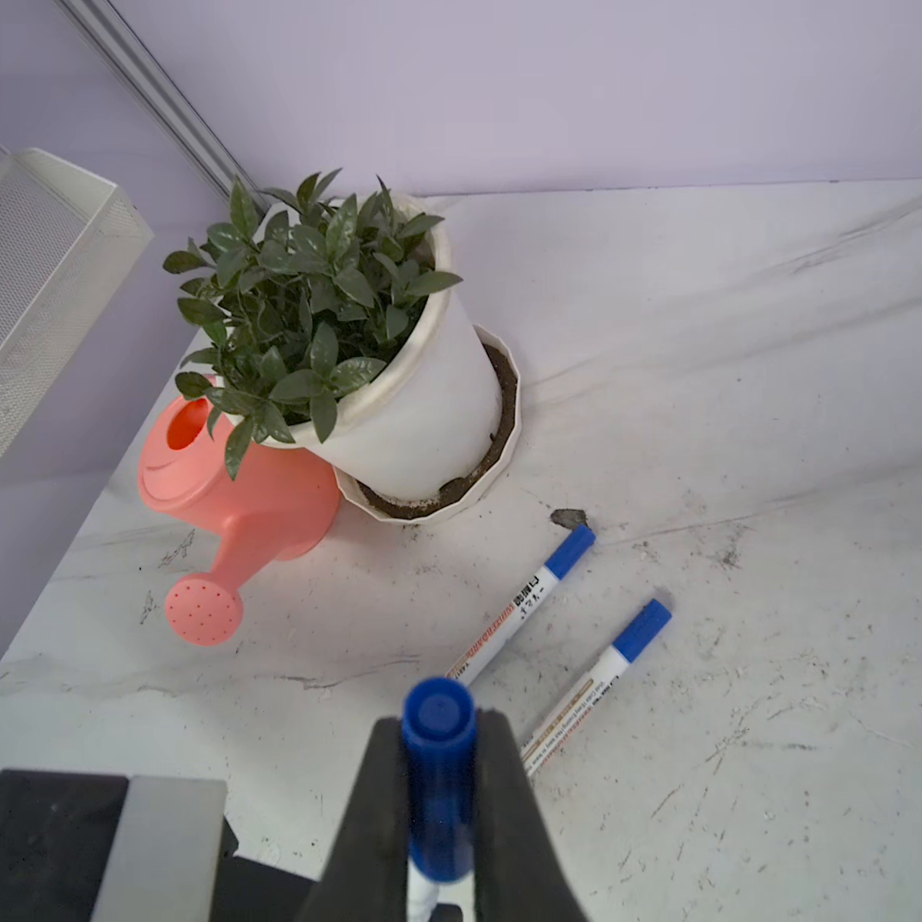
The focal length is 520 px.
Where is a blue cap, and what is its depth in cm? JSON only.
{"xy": [437, 705], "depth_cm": 8.3}
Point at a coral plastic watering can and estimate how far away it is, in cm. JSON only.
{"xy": [268, 510], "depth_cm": 36.6}
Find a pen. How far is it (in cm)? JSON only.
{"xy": [549, 574], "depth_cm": 31.5}
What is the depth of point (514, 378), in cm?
38.6
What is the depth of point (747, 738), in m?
0.25
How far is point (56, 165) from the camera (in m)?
0.47
